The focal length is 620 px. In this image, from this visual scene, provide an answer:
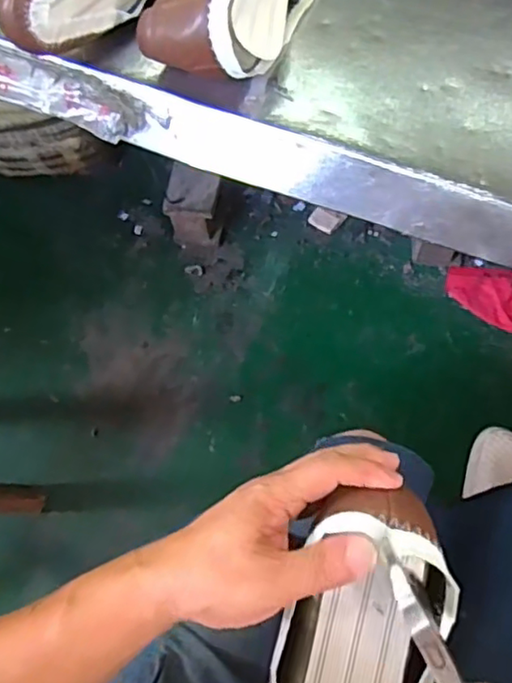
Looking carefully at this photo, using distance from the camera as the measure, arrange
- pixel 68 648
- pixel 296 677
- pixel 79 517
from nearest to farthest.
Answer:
pixel 68 648 → pixel 296 677 → pixel 79 517

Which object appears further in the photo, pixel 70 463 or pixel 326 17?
pixel 70 463

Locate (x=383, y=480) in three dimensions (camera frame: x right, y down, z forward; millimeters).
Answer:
(75, 81, 368)

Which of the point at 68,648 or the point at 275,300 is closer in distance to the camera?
the point at 68,648

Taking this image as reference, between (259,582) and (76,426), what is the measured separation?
0.848 metres

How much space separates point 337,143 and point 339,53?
3.73 inches

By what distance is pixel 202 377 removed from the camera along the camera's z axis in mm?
1132

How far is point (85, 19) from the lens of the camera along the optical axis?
0.481 m

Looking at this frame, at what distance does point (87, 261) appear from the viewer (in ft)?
4.065

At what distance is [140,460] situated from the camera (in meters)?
1.106

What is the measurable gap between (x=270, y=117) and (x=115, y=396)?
0.761 m

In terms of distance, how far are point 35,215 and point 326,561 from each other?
1.147 m

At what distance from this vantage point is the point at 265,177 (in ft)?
1.586

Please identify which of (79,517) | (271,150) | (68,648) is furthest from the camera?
(79,517)

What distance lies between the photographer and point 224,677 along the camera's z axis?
1.439ft

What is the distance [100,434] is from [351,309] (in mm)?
503

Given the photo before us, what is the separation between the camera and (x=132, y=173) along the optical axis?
130.4 cm

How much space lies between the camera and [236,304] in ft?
3.909

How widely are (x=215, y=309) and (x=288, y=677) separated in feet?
2.809

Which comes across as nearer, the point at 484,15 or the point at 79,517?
the point at 484,15

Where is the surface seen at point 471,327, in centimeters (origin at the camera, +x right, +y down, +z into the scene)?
(40.5, -2.6, 114.5)

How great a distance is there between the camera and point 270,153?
479 mm

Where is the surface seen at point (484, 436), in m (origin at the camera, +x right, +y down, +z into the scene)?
(0.381, 0.157, 1.027)
